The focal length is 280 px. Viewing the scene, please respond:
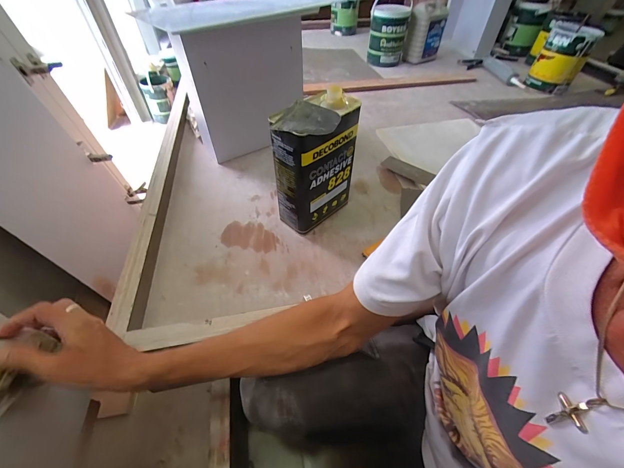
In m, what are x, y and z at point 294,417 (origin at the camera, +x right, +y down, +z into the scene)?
(-0.022, 0.225, 0.343)

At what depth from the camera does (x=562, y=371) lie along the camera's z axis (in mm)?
170

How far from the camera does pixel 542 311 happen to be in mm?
173

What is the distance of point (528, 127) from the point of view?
204 mm

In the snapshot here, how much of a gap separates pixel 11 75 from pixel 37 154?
19.1 cm

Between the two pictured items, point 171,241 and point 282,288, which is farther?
point 171,241

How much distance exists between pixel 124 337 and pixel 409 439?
1.495 ft

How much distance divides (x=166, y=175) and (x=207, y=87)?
403 millimetres

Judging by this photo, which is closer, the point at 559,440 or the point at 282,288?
the point at 559,440

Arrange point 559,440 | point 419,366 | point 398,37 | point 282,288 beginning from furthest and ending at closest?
point 398,37, point 282,288, point 419,366, point 559,440

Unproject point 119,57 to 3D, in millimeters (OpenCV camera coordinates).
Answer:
(-1010, -926, 1461)

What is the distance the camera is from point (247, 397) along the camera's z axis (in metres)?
0.377

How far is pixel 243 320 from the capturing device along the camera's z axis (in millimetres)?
444

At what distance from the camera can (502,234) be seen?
0.202 meters

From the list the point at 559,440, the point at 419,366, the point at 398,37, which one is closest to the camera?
the point at 559,440

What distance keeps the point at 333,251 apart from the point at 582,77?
146.4 centimetres

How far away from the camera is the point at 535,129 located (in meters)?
0.199

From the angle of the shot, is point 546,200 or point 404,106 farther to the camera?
point 404,106

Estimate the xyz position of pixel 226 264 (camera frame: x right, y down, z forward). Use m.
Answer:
(-0.172, 0.062, 0.564)

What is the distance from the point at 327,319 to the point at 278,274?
22.5 centimetres

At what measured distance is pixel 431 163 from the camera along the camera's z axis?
783 millimetres

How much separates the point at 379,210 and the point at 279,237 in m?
0.253

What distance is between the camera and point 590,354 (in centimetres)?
15.4
